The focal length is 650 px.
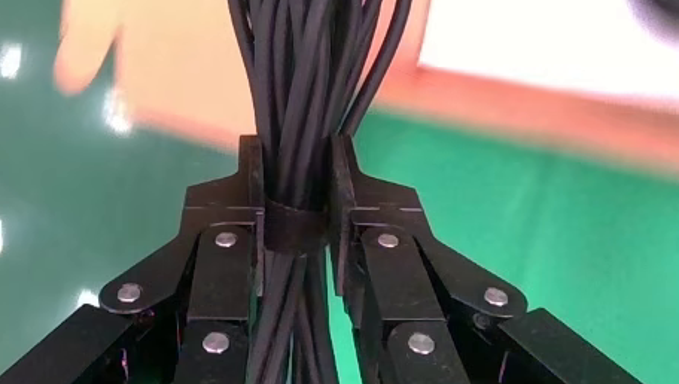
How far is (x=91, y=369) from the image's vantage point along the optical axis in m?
0.091

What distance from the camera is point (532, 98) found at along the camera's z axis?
0.933ft

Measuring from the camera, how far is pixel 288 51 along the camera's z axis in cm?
15.3

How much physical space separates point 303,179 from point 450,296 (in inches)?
2.17

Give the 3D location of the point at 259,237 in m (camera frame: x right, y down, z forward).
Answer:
(-0.017, 0.009, 0.133)

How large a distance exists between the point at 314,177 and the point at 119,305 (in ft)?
0.223

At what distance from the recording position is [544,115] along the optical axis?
0.280m

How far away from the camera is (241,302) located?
0.104 meters

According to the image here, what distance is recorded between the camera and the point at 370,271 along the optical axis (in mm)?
115

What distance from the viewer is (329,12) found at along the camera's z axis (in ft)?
0.490

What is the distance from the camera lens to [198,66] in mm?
357

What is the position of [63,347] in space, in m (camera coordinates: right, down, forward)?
(-0.041, 0.023, 0.093)

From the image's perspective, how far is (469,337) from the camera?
11.4cm

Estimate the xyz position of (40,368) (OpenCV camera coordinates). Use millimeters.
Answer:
(-42, 25, 88)
